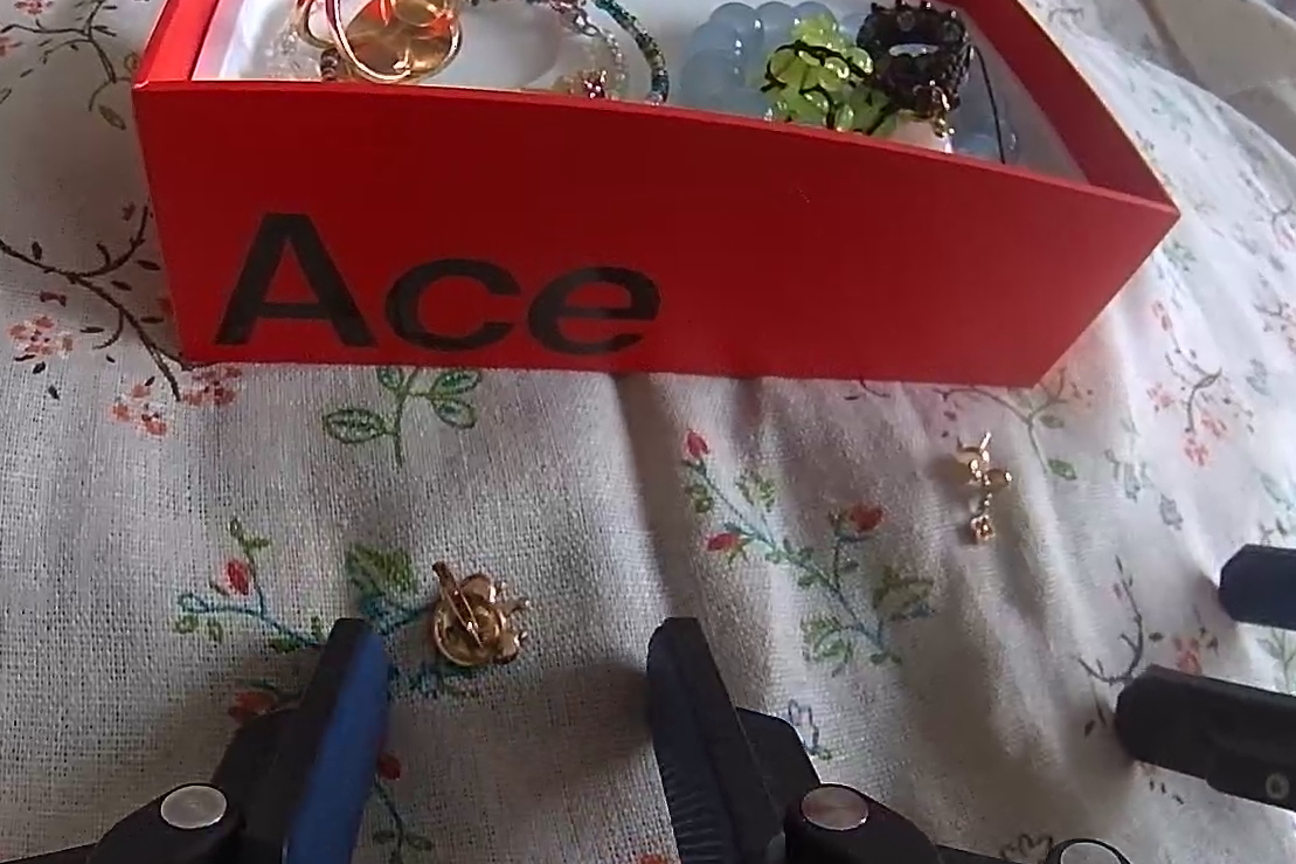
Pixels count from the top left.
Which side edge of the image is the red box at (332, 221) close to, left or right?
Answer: left
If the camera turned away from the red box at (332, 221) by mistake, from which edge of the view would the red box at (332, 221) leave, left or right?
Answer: left
